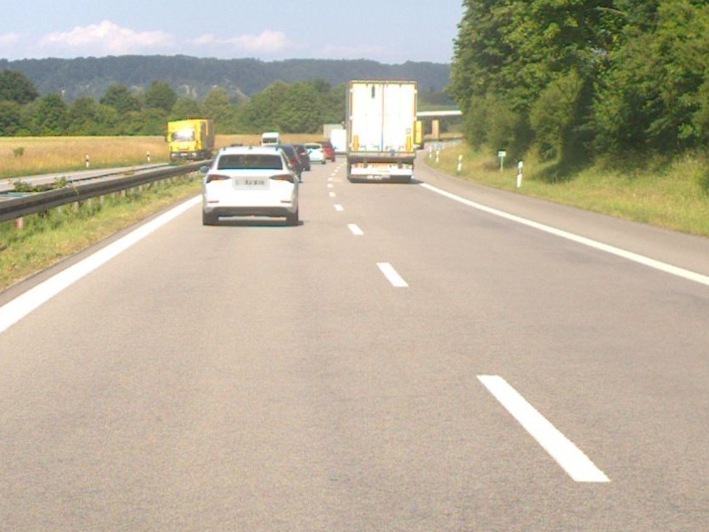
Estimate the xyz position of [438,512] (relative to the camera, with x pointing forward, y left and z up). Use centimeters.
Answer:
(1214, -35, -101)

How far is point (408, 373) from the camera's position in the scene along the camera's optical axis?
19.1 m

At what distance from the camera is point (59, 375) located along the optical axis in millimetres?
18696

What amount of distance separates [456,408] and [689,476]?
3384 mm

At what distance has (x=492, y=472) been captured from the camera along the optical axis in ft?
44.5

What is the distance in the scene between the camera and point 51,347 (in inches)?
836

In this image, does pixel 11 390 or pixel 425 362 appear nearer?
pixel 11 390

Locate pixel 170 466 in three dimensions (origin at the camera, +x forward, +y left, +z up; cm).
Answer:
(1371, 87, -93)

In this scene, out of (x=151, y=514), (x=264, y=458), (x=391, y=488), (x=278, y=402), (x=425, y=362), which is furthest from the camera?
(x=425, y=362)

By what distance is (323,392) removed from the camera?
1790 centimetres

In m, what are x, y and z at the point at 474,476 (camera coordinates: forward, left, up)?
(13.39, -0.55, -0.96)

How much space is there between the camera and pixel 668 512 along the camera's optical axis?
12.2m

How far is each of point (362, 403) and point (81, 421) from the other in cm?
197

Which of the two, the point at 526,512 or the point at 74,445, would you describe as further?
the point at 74,445

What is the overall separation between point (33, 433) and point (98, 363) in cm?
453

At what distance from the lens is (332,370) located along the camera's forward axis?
19436 millimetres

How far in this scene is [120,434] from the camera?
15.2m

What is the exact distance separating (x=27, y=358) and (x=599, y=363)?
3986mm

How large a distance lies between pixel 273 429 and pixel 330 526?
383 centimetres

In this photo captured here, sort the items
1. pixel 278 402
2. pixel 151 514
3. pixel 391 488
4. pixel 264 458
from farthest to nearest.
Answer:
pixel 278 402
pixel 264 458
pixel 391 488
pixel 151 514

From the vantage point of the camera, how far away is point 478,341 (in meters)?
22.6

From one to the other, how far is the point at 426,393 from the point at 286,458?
3.77 metres

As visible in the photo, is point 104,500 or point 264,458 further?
point 264,458
